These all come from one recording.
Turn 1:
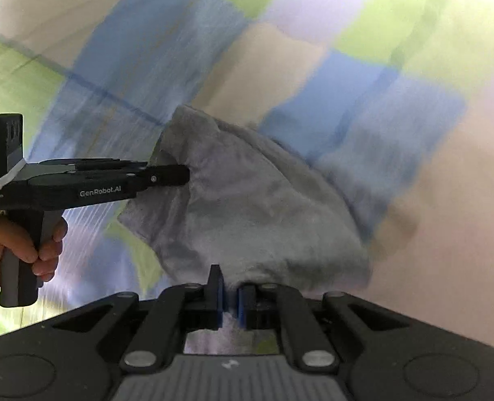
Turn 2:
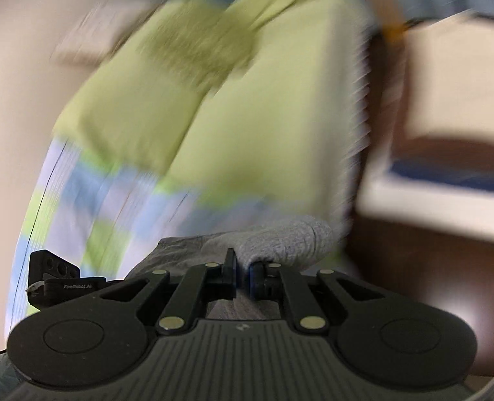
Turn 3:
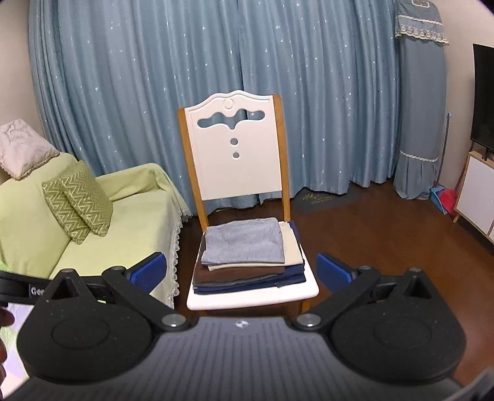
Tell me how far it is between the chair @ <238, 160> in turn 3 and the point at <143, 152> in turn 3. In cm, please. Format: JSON {"value_cm": 94.7}
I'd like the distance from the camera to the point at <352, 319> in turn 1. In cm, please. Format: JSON {"value_cm": 7.1}
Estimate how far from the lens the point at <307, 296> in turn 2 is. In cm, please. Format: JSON {"value_cm": 7.1}
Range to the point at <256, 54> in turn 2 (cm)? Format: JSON {"value_cm": 82.0}
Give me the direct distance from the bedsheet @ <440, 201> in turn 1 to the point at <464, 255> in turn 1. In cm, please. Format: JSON {"value_cm": 3.3}
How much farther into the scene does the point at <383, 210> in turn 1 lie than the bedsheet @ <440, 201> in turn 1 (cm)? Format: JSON {"value_cm": 2.5}
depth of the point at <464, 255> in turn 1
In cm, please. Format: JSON {"value_cm": 12.8}
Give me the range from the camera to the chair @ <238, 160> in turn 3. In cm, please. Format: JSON {"value_cm": 86.0}
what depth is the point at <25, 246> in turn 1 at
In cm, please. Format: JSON {"value_cm": 19.1}
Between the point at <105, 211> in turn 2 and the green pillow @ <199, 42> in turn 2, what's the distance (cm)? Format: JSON {"value_cm": 68.5}
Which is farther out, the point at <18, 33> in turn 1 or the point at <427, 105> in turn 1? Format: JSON {"value": "point at <18, 33> in turn 1"}
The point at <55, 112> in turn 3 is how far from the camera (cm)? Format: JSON {"value_cm": 111.0}
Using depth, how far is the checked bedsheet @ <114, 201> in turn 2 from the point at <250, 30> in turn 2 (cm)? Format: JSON {"value_cm": 92.2}
